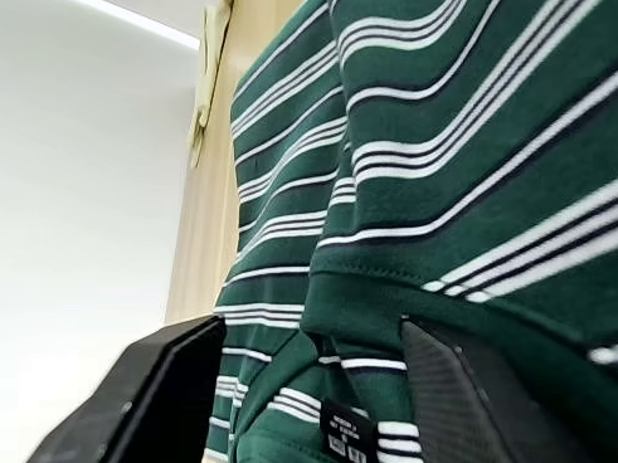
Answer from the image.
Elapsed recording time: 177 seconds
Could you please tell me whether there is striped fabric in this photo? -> Yes, there is striped fabric in the photo.
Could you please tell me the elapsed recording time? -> 177 seconds
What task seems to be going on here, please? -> Handling or folding a garment
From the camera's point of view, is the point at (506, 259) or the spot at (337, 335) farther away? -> spot at (337, 335)
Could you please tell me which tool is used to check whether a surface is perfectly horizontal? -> A spirit level
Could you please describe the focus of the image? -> Somewhat soft, with blurry areas
